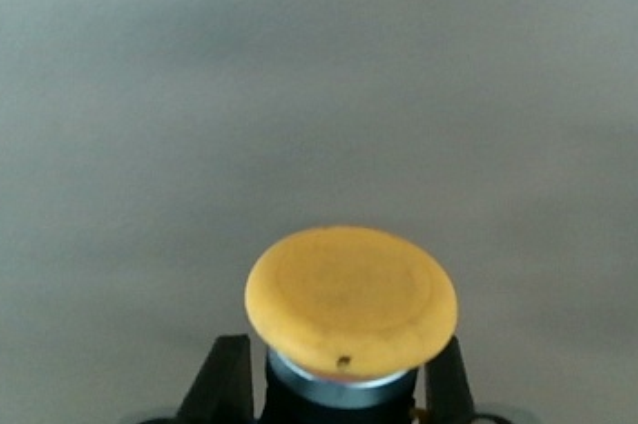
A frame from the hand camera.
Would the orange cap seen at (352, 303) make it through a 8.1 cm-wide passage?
yes
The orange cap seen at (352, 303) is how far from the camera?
around 5 in
